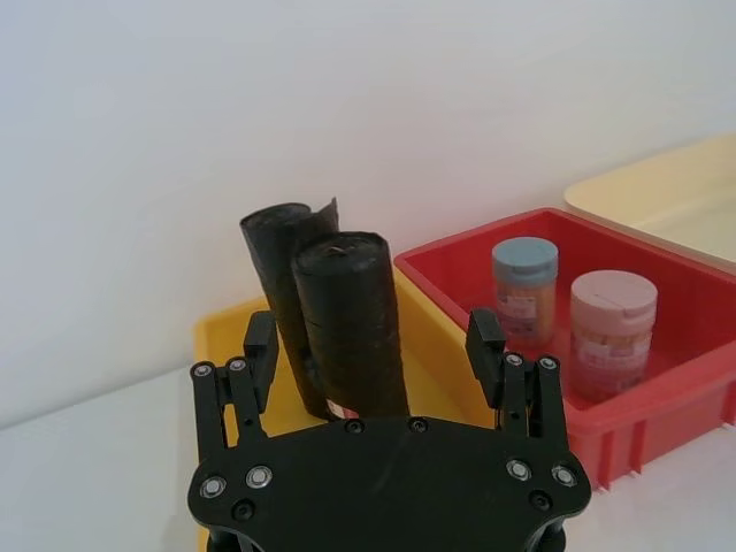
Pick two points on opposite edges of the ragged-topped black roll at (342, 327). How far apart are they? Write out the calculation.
Physical size ~ 4.6 cm
Edge pixels: (307, 332), (396, 320)
Size in pixels = sqrt((396 - 307)**2 + (332 - 320)**2) = 90 px
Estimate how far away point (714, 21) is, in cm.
53.8
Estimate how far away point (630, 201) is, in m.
0.516
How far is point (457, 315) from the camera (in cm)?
32.2
